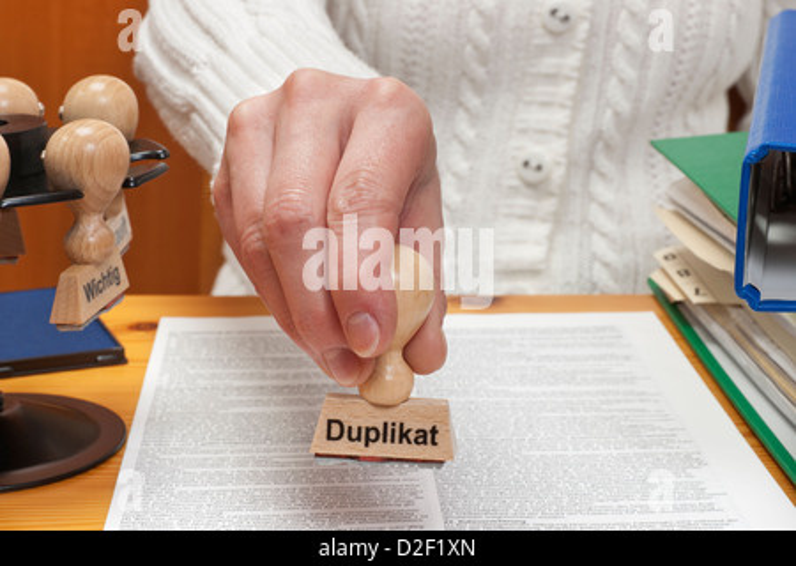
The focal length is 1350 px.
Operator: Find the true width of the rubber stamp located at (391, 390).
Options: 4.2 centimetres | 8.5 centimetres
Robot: 4.2 centimetres
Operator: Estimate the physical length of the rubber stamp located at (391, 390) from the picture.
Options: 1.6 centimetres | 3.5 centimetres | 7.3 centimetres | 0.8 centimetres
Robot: 7.3 centimetres
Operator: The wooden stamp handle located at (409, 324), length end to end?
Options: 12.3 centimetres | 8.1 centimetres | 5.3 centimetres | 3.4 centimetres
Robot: 5.3 centimetres
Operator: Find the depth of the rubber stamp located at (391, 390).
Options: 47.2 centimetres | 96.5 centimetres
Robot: 47.2 centimetres
